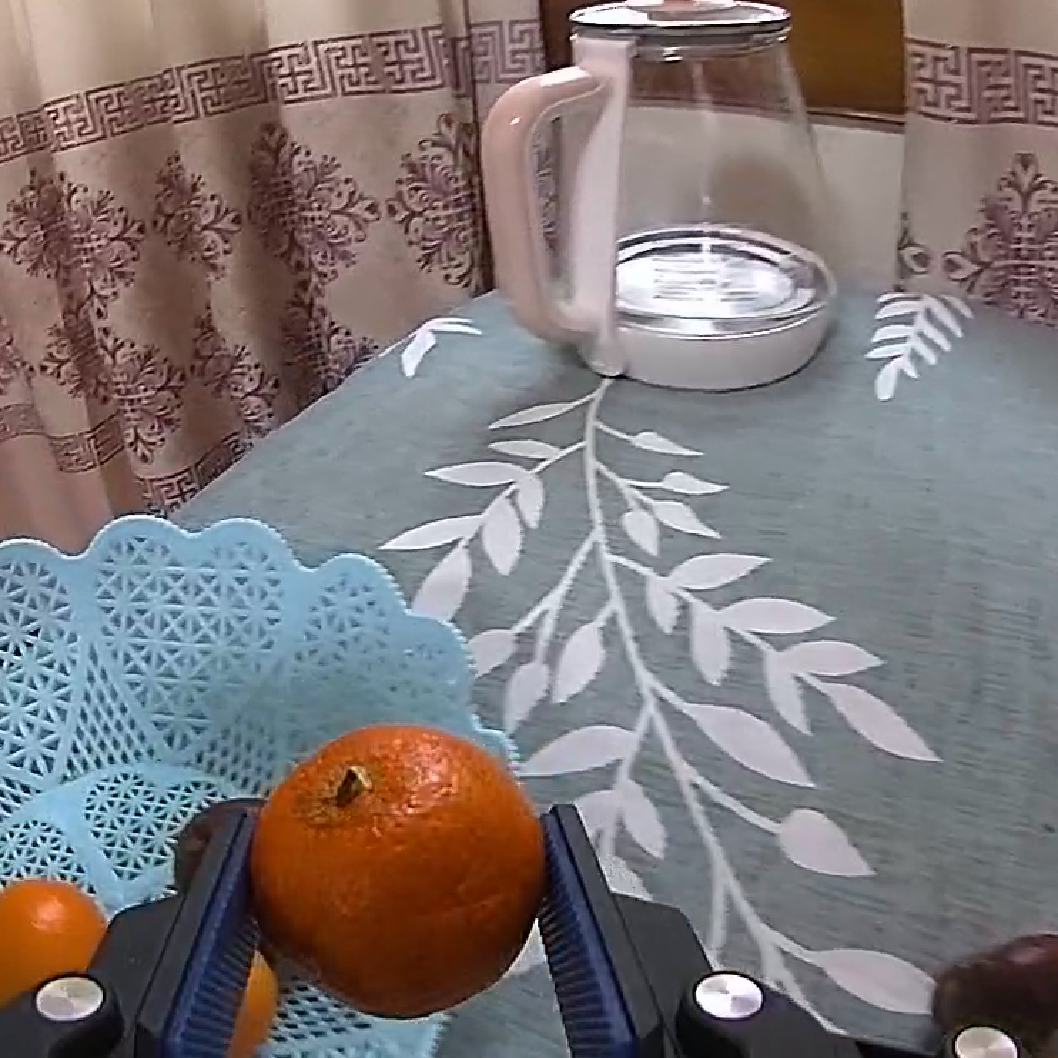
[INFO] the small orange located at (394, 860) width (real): 0.037 meters
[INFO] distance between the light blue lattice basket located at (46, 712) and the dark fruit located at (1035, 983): 0.289 meters
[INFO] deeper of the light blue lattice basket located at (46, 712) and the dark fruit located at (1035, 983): The light blue lattice basket
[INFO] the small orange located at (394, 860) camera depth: 0.100 meters
